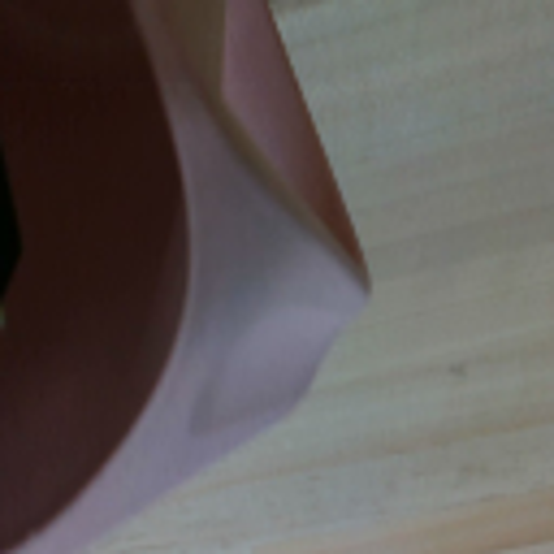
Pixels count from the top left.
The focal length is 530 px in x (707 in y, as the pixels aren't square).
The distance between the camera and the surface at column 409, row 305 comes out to 19.1 centimeters.
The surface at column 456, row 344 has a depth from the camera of 20.1 centimeters.
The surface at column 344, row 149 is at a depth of 15.9 centimeters.
